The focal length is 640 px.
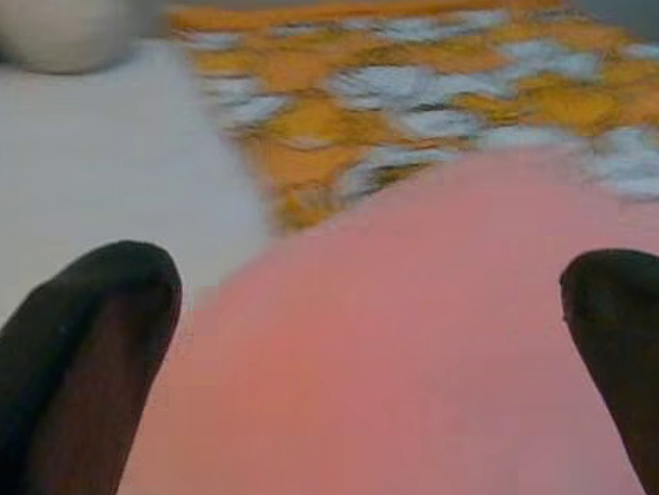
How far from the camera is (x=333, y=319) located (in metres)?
0.257

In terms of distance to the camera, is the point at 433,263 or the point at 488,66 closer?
the point at 433,263

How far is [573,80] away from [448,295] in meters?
0.716

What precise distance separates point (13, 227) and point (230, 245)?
195mm

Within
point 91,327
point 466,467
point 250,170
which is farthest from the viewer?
point 250,170

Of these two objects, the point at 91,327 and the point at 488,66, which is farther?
the point at 488,66

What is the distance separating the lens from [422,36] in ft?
3.307

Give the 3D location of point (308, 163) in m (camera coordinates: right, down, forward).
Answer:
(-0.022, -0.085, 0.648)

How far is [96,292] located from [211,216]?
0.511 m

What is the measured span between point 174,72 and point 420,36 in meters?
0.394

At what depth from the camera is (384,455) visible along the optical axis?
0.711ft

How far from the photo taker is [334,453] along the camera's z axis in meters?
0.221

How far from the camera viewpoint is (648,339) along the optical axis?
3.33 inches

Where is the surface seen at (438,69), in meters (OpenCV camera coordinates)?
(0.152, -0.251, 0.893)

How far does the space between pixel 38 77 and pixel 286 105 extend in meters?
0.370

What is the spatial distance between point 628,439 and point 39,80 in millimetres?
924

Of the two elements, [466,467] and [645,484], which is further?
[466,467]

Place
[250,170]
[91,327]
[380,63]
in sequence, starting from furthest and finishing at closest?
[380,63] > [250,170] > [91,327]

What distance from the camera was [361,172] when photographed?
633mm

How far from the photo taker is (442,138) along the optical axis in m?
0.712

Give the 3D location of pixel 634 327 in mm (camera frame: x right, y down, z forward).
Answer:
(41, 11, 88)

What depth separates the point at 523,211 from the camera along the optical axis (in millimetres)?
307

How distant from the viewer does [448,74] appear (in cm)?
87.8
